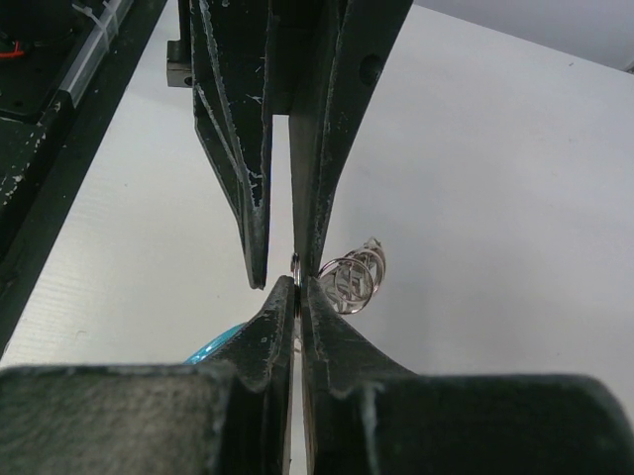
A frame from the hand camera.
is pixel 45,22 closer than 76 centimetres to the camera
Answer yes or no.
yes

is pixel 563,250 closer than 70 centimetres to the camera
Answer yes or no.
yes

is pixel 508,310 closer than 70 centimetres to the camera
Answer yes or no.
yes

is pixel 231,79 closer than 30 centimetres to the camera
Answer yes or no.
yes

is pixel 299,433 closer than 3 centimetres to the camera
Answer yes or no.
no

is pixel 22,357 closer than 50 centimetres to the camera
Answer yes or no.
yes

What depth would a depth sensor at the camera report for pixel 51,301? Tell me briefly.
Roughly 27.8 centimetres from the viewpoint.

